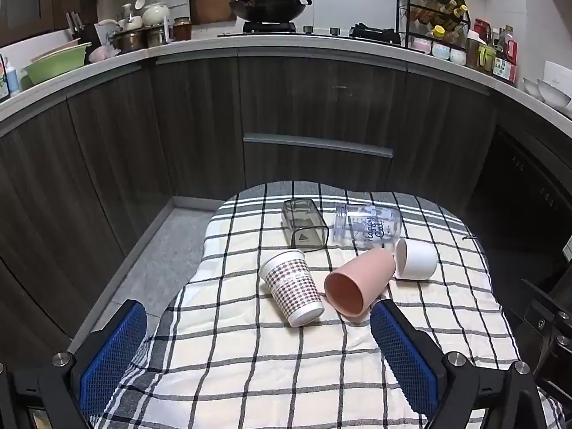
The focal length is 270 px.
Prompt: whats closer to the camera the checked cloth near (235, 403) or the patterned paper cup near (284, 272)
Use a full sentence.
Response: Between the checked cloth near (235, 403) and the patterned paper cup near (284, 272), the one more in the foreground is the checked cloth.

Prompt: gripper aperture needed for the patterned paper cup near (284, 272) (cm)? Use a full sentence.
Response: Edge to edge, the patterned paper cup near (284, 272) spans 5.7 cm.

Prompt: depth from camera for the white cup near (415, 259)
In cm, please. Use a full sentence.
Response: The picture puts the white cup near (415, 259) at a depth of 37.0 cm.

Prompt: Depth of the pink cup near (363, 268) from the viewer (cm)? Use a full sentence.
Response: Seen from the camera, the pink cup near (363, 268) lies at a depth of 34.9 cm.

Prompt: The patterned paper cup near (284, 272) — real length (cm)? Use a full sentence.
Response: The true length of the patterned paper cup near (284, 272), not its pixel size, is 10.1 cm.

